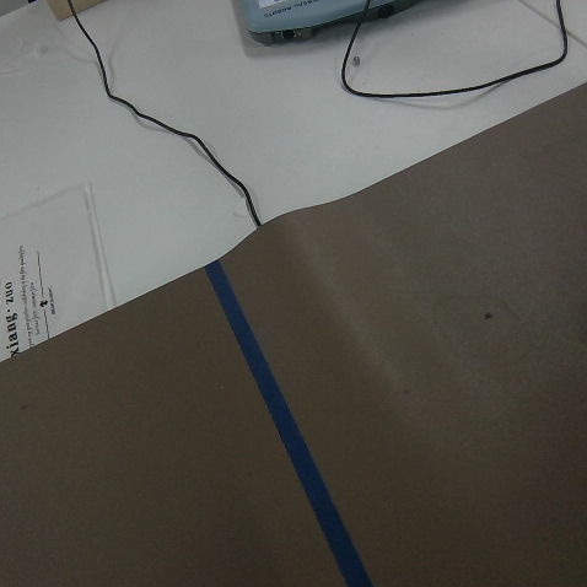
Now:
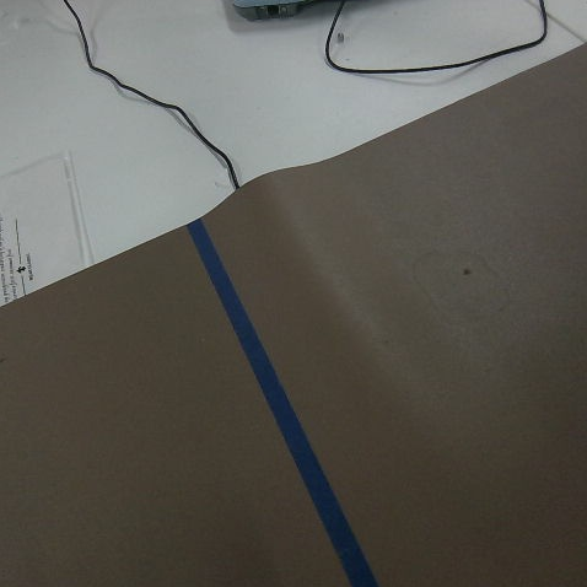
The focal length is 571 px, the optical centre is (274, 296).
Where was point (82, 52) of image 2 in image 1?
[101, 81]
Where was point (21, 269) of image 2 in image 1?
[43, 303]
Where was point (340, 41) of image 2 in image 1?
[357, 64]
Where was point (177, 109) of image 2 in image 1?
[194, 138]
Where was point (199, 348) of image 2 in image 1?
[218, 395]
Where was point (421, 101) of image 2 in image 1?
[440, 125]
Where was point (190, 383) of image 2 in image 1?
[210, 433]
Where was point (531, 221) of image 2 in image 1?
[553, 262]
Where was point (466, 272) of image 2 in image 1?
[487, 316]
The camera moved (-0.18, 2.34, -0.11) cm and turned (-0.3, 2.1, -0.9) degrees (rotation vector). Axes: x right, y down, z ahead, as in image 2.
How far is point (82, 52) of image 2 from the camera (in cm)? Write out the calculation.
In image 1: (101, 81)
Lens distortion: small
Without the rotation = (101, 81) rotated by (0.3, -2.1, 0.9) degrees = (81, 72)
Disparity in y = 72 − 52 = 20 px
Pixels from centre = 72 − 296 = -224 px
Depth = (focal length × move down − pixels from centre × move ahead) / disparity = (571 × 2.34 − (-224) × (-0.11)) / 20 = (1336.14 − 24.64) / 20 = 1311.5 / 20 = 65.6 cm
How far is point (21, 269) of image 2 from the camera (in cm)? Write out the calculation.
In image 1: (43, 303)
Lens distortion: small
Without the rotation = (43, 303) rotated by (0.3, -2.1, 0.9) degrees = (18, 296)
Disparity in y = 296 − 269 = 27 px
Pixels from centre = 296 − 296 = 0 px
Depth = (focal length × move down − pixels from centre × move ahead) / disparity = (571 × 2.34 − 0 × (-0.11)) / 27 = (1336.14 − 0) / 27 = 1336.14 / 27 = 49.5 cm
